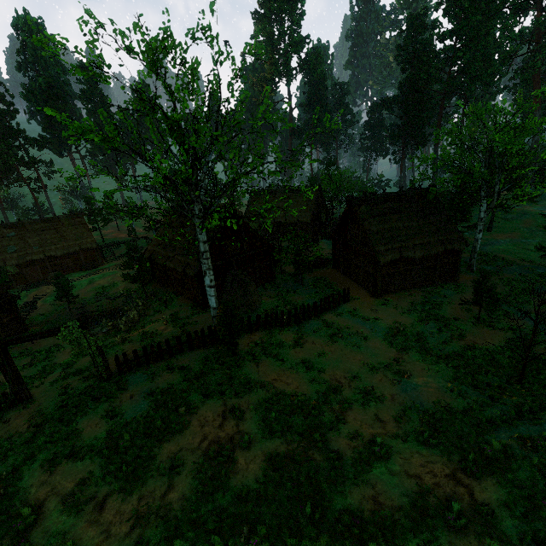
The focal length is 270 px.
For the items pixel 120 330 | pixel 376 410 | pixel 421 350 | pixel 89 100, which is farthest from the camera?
pixel 89 100

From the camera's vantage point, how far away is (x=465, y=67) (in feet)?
156

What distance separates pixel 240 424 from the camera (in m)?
11.4

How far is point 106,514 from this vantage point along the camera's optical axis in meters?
8.55

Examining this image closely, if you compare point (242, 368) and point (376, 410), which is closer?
point (376, 410)

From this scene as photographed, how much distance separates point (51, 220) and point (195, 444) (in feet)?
142

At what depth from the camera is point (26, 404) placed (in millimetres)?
13523

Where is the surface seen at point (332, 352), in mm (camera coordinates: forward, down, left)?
(16656, 4867, -3618)

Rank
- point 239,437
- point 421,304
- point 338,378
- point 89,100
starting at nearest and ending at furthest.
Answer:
1. point 239,437
2. point 338,378
3. point 421,304
4. point 89,100

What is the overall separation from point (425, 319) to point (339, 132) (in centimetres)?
6430

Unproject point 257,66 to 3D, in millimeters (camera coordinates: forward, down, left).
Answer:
(74938, -56789, 4332)

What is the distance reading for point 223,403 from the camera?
12625mm

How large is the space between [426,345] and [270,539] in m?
13.1

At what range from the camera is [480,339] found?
16.4m

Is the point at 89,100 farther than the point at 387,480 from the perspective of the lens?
Yes

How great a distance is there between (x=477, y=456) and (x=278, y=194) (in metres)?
41.5

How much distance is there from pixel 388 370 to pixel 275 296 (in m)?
12.0

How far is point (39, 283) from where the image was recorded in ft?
118

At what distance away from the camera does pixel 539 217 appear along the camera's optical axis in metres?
40.3

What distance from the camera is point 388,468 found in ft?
29.9

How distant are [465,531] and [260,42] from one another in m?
81.9

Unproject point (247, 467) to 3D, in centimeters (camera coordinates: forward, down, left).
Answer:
(952, 680, 88)

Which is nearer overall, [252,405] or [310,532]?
[310,532]
